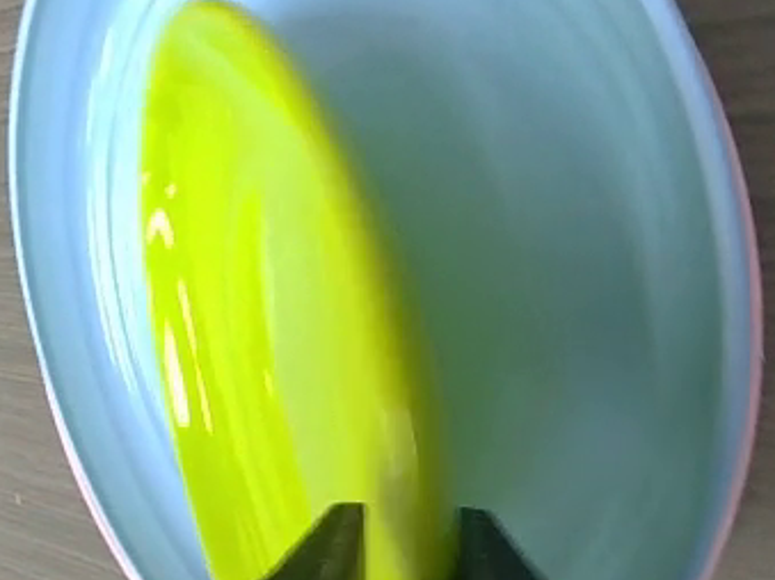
How far does the arm still need to advance before the fingertips are even with the light blue plate located at (483, 28)? I need it in cm.
Answer:
6.9 cm
Give the lateral move that would center the gripper on the light blue plate located at (483, 28). I need it in cm.
Answer:
right by 1.3 cm
